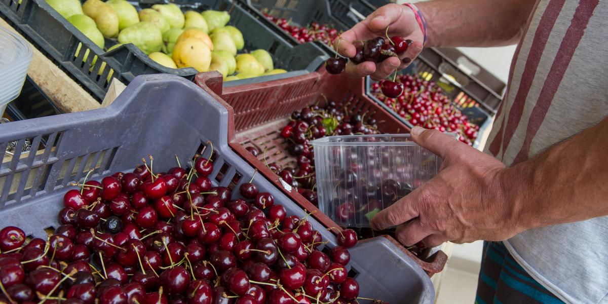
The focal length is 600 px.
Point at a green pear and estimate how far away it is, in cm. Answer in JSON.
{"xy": [142, 36], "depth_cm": 105.8}
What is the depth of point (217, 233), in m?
0.724
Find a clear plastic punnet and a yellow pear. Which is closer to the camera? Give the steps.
Clear plastic punnet: at (368, 174), depth: about 82.9 cm
Yellow pear: at (192, 54), depth: about 104.4 cm
Comparison: 82.9 < 104.4
Closer to the camera: clear plastic punnet
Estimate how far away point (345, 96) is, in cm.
119.0
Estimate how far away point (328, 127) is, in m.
1.125
